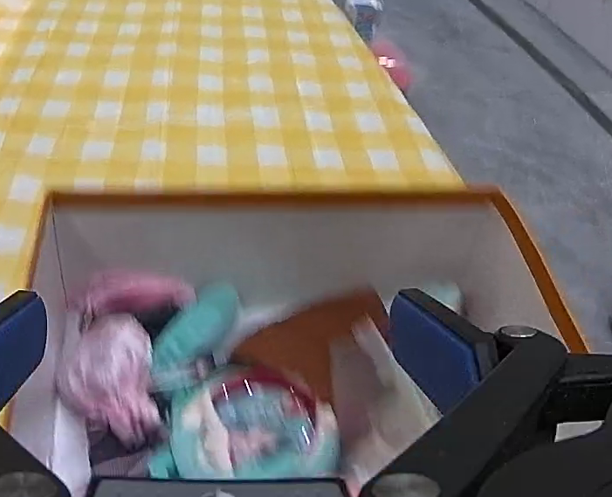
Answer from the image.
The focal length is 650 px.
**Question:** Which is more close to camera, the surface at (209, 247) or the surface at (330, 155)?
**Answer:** the surface at (209, 247)

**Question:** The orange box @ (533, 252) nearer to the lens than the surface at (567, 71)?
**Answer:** yes

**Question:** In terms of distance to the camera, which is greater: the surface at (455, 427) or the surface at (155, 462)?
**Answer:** the surface at (155, 462)

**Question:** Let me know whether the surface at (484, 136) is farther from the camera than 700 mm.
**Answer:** yes

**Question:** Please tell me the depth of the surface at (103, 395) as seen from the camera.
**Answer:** about 356 mm

